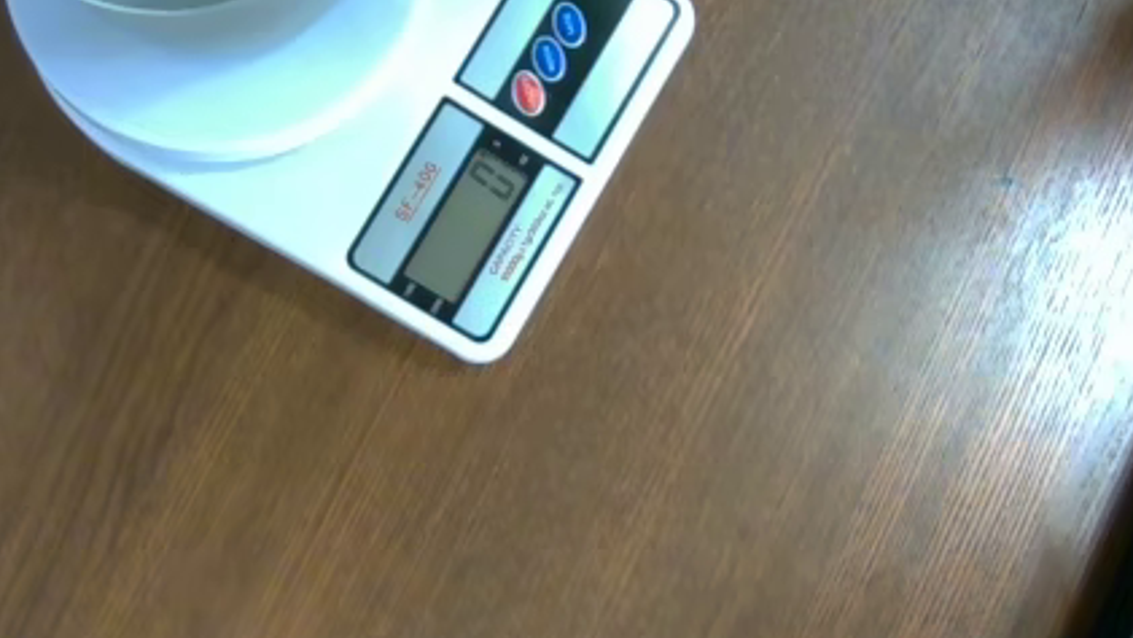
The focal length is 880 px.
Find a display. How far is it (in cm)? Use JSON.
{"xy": [491, 187], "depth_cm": 29.9}
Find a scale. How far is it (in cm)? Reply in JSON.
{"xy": [388, 109], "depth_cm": 29.7}
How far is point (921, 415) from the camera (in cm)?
31.0
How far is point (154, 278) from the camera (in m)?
0.315
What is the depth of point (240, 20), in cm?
24.6
